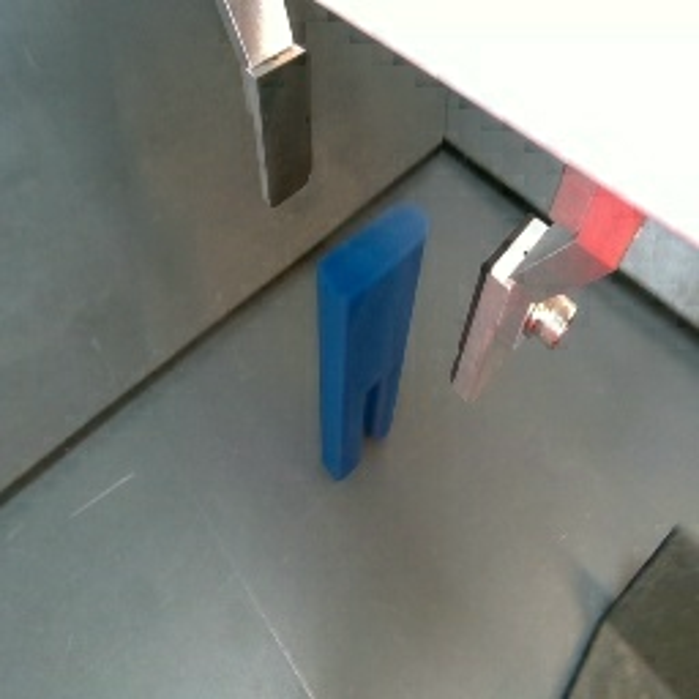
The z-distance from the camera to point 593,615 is 18 centimetres.
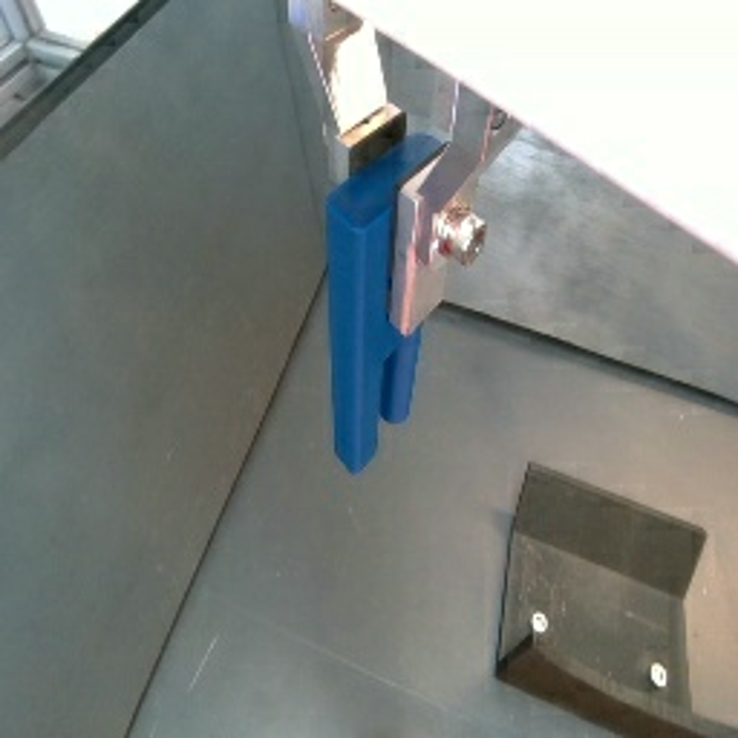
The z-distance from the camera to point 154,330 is 31 centimetres.
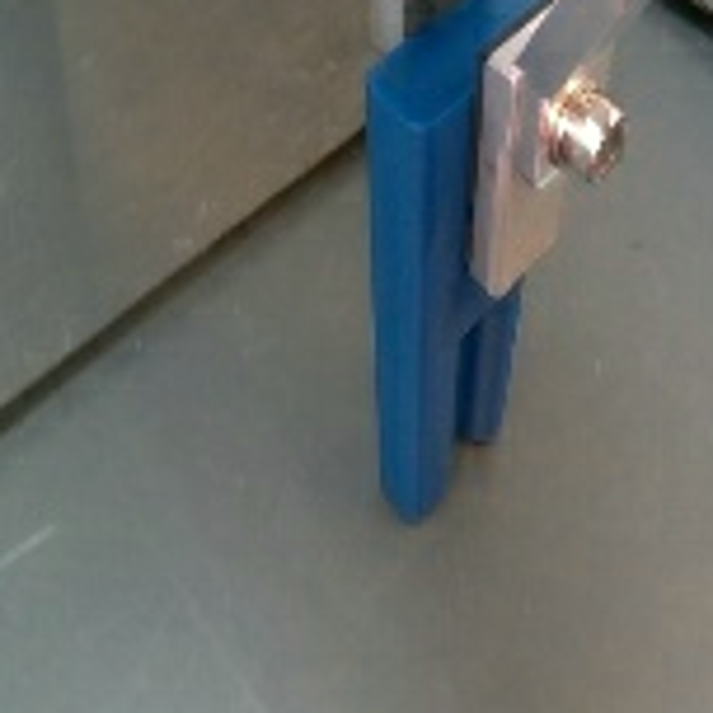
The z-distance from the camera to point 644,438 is 20 centimetres.
